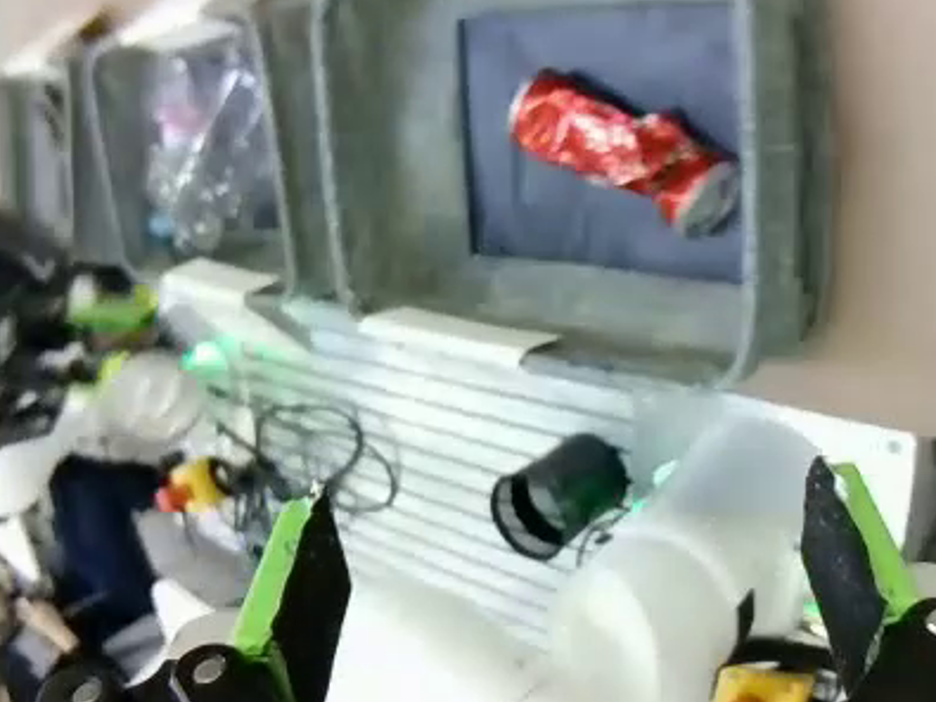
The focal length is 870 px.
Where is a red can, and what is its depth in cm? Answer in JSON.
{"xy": [645, 155], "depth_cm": 45.9}
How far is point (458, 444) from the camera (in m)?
0.88
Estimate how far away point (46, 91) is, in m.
0.92
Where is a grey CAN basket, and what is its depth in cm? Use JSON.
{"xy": [382, 24], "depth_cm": 54.0}
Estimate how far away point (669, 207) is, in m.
0.46
